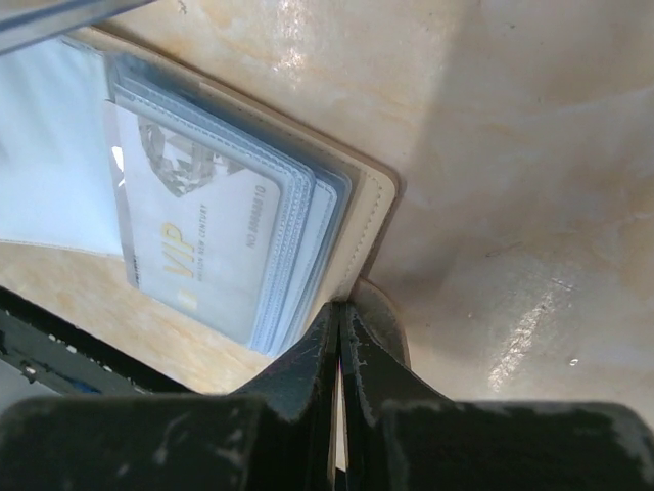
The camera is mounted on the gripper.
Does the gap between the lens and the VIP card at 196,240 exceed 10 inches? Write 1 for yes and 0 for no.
0

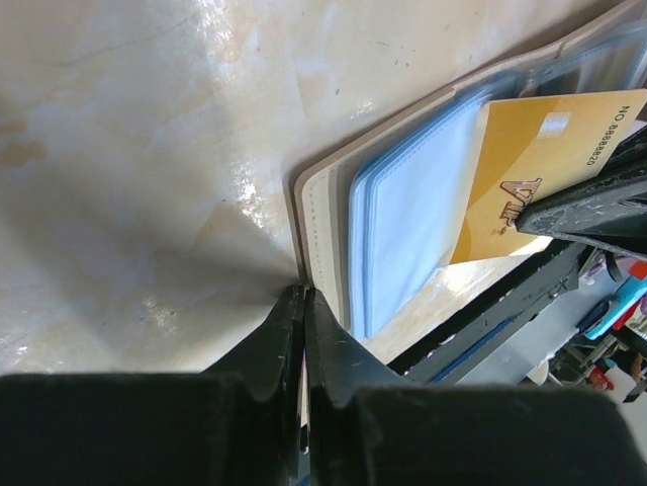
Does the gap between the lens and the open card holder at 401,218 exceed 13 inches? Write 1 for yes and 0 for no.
0

